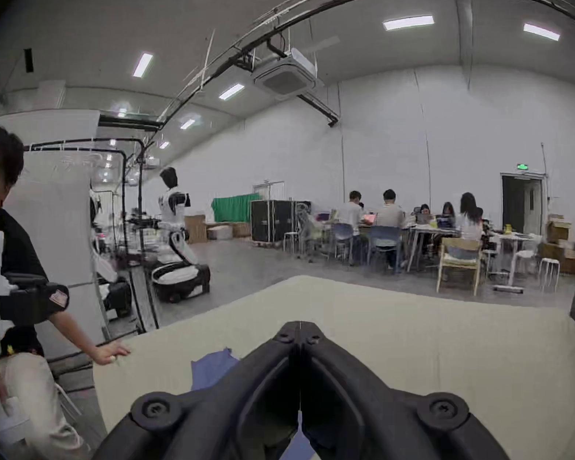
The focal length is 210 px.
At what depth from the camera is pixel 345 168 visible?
240.95 inches

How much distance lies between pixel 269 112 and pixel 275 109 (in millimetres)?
317

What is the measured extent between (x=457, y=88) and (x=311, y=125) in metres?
4.947

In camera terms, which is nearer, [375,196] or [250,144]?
[375,196]

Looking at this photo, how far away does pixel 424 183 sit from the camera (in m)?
4.682

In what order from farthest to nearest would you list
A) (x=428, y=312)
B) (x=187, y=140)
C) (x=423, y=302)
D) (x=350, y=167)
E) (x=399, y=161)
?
(x=187, y=140) → (x=350, y=167) → (x=399, y=161) → (x=423, y=302) → (x=428, y=312)

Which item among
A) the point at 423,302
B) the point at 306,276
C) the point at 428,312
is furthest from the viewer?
the point at 306,276

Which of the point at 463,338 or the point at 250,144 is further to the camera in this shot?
the point at 250,144

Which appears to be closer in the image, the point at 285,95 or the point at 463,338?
the point at 463,338

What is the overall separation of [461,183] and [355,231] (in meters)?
3.612

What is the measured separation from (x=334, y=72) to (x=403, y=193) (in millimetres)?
4385

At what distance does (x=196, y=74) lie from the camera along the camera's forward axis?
4.857 meters

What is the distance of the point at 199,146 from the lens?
11.259 metres

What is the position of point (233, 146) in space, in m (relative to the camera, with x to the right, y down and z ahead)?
(-2.614, -3.985, 9.302)

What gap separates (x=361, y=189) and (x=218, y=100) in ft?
20.704

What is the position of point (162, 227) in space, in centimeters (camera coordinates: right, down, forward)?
(-130.4, -3.7, 193.1)

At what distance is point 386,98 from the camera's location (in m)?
5.014

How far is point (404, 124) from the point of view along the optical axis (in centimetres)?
481.2

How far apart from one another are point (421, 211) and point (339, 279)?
8.422 feet

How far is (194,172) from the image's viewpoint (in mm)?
11716

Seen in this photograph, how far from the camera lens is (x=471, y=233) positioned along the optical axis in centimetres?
186.7

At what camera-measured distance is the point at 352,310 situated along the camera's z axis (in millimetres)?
988

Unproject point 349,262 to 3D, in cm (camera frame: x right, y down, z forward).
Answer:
(114.1, 60.4, 373.3)
